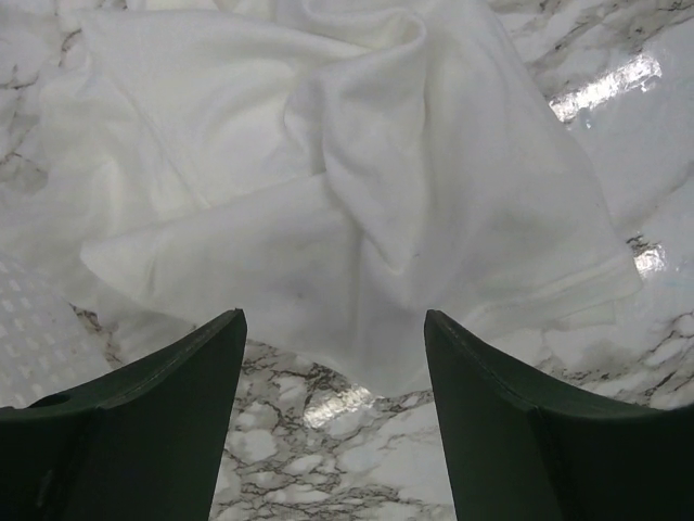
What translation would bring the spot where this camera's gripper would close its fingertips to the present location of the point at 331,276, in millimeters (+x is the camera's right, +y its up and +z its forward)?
(-2, 14, 37)

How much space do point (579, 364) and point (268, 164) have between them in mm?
202

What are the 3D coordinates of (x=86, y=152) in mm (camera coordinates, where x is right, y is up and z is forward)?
(-154, 66, 246)

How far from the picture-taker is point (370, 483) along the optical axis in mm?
264

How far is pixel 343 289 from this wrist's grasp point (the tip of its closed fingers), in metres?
0.039

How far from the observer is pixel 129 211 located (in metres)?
0.249

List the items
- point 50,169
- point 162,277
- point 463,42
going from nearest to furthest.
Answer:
1. point 463,42
2. point 162,277
3. point 50,169

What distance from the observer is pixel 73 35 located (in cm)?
23.8

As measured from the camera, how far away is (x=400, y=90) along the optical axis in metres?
0.164

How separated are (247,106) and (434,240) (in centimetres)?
9.7

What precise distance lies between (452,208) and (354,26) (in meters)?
0.078

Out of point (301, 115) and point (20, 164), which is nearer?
point (301, 115)

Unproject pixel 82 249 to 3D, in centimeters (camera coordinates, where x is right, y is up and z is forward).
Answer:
(-12.4, 0.8, 19.5)

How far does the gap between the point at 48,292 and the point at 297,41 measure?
0.193m

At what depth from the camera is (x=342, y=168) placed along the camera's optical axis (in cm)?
16.9

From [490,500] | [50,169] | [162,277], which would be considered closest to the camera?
[490,500]

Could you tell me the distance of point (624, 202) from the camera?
8.86 inches

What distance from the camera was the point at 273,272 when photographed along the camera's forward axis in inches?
7.39

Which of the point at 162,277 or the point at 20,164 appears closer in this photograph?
the point at 162,277

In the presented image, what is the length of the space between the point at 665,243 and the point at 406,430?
0.178 m

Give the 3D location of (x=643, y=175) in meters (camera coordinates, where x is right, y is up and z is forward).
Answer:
(0.155, 0.048, 0.222)

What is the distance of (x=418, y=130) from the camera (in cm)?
17.5

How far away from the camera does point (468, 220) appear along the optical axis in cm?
16.2

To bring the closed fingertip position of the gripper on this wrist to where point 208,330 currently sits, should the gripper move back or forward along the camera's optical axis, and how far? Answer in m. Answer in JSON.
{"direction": "back", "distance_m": 0.030}

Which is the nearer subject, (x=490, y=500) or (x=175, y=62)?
(x=490, y=500)

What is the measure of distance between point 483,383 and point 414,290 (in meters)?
0.091

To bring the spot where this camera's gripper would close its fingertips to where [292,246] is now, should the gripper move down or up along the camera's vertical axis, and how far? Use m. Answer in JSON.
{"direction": "up", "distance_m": 0.027}
